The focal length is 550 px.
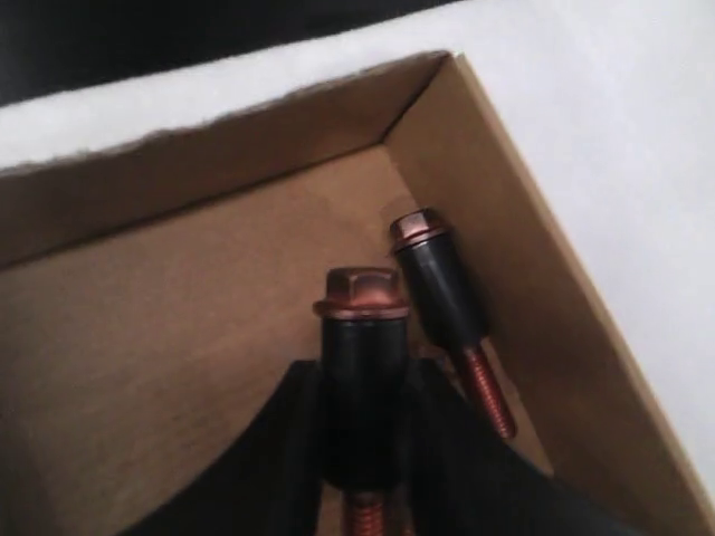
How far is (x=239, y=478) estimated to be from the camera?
0.239ft

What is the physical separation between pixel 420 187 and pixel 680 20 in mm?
182

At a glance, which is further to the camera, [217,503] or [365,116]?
[365,116]

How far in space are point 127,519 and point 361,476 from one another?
7.1 cm

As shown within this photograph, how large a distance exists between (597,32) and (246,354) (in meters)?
0.20

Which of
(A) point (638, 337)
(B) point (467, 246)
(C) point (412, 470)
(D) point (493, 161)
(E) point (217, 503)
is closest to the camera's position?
(E) point (217, 503)

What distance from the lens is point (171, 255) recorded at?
159 millimetres

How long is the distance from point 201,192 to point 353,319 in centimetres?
7.1

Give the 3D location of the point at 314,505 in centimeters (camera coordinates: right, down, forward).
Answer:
(-0.6, 4.6, 9.8)

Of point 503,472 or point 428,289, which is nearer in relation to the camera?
point 503,472

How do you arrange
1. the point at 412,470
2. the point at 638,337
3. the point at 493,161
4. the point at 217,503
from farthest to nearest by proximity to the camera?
the point at 638,337, the point at 493,161, the point at 412,470, the point at 217,503

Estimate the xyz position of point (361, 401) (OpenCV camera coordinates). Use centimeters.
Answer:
(0.2, 3.0, 10.6)

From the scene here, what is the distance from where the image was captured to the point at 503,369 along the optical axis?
0.17 meters

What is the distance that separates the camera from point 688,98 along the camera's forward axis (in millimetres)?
247

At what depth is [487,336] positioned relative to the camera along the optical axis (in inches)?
6.88

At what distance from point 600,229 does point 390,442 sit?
14.5 cm

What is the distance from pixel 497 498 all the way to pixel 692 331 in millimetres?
185

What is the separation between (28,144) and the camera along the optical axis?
149 millimetres

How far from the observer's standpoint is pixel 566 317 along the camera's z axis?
0.14m

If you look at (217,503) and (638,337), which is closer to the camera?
(217,503)

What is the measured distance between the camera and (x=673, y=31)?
256 mm

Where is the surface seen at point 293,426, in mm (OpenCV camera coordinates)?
(-9, 28, 87)

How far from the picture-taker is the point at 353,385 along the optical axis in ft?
0.35
